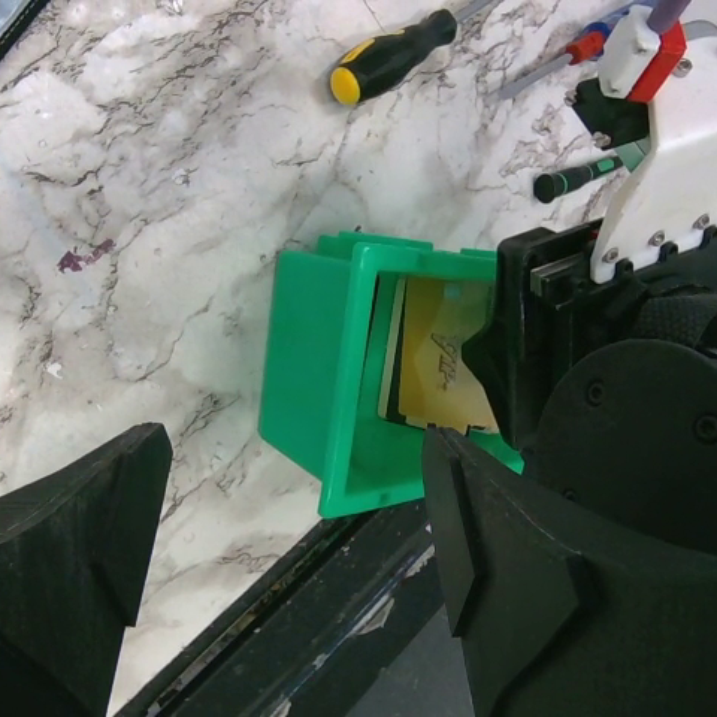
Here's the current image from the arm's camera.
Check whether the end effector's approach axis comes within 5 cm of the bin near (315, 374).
nope
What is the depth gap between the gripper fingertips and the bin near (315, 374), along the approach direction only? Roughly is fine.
roughly 9 cm
